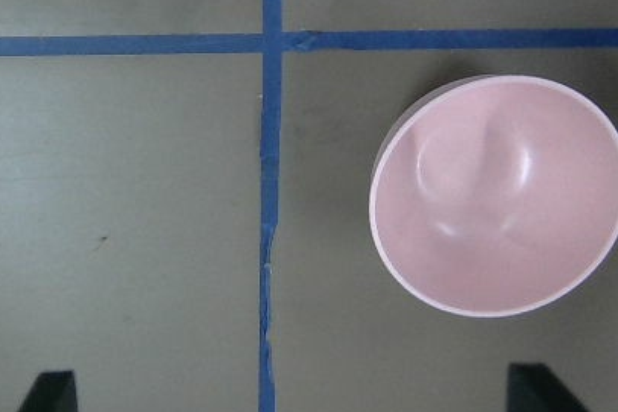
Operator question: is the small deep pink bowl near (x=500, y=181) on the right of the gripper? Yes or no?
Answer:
yes
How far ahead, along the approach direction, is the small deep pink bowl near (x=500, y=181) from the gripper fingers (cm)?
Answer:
22 cm
